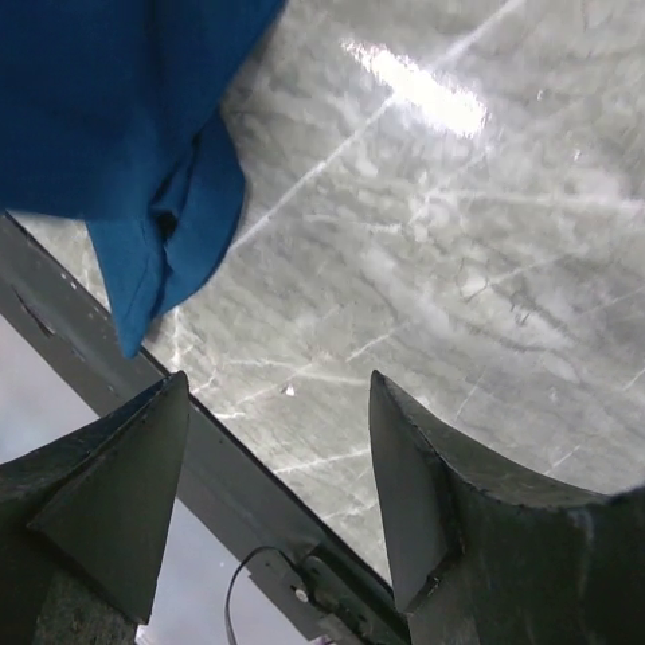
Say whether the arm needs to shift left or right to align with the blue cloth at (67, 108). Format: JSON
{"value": "left"}
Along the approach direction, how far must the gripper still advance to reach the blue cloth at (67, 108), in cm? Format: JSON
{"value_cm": 9.2}
